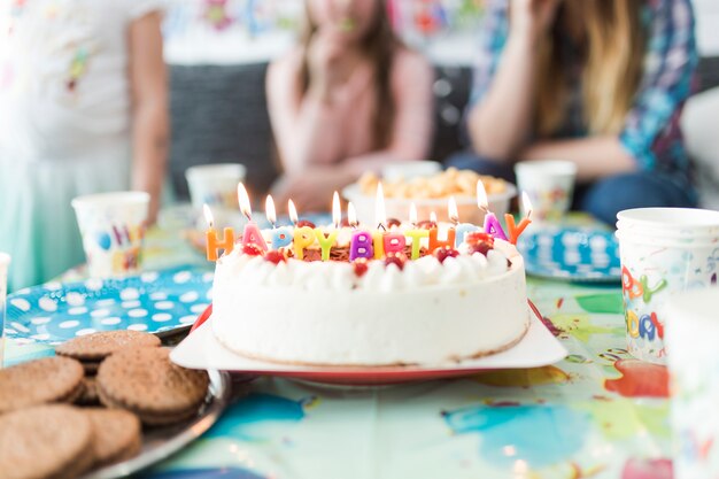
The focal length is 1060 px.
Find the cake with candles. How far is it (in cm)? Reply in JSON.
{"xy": [369, 288], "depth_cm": 72.5}
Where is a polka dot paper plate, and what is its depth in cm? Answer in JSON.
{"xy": [108, 306], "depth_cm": 94.8}
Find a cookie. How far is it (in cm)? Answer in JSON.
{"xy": [151, 386], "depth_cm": 69.7}
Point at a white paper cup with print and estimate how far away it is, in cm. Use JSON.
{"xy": [662, 268], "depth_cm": 77.5}
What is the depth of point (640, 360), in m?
0.796
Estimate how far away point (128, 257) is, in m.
1.088
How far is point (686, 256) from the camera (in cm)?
76.4
